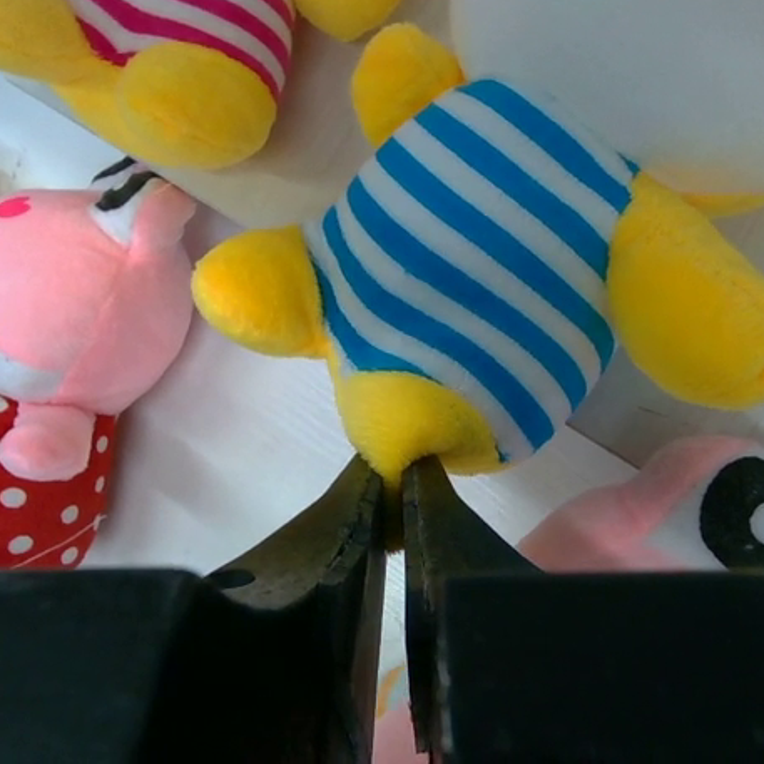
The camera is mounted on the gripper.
- claw tip to the red polka-dot outfit near (x=10, y=522) distance: 18.5 centimeters.
- the polka-dot doll near (x=62, y=296) left/right of gripper: Left.
